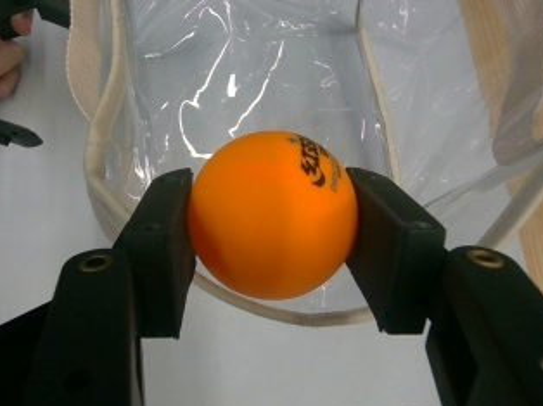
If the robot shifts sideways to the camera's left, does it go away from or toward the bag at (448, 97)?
away from

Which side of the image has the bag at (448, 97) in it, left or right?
right

